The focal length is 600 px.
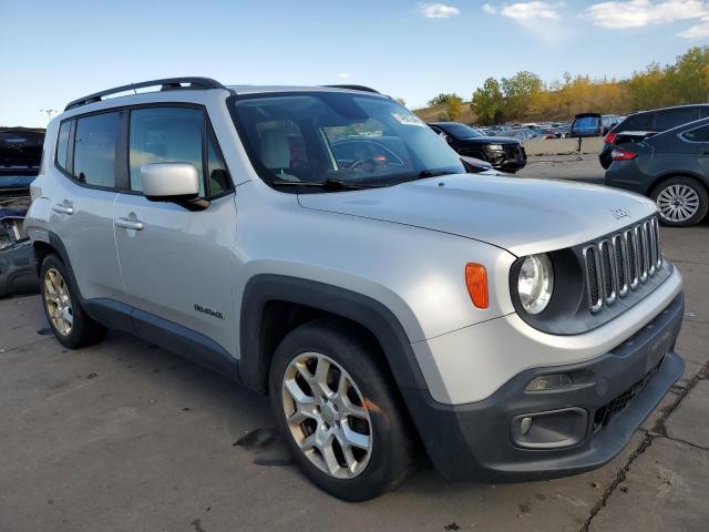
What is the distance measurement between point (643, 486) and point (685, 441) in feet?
1.61

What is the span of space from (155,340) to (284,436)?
1168 mm

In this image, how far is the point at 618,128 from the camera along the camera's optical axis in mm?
12203

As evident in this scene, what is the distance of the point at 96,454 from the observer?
3125mm

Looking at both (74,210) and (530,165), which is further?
(530,165)

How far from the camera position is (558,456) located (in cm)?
215

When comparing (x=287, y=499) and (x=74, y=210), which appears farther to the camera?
(x=74, y=210)

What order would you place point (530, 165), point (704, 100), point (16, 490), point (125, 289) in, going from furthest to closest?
point (704, 100) > point (530, 165) > point (125, 289) > point (16, 490)

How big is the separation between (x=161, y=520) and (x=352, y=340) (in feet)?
3.85

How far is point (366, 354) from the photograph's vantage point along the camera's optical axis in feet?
7.54

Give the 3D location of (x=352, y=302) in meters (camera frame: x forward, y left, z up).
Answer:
(2.22, 0.01, -0.13)

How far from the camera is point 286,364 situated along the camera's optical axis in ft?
8.59

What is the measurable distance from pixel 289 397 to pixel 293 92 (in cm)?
174

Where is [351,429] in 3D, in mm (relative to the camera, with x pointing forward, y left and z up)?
(2492, 12, -684)

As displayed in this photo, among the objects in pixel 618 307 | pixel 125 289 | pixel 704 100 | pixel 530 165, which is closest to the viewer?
pixel 618 307

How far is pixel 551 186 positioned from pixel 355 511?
171 cm

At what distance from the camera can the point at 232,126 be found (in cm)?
296

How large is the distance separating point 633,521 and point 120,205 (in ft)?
10.2

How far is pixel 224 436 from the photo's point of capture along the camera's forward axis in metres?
3.25

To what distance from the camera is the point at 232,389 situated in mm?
3822

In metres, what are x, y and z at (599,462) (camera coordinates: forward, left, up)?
(2.14, -0.88, -0.71)

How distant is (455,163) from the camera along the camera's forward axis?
357 cm
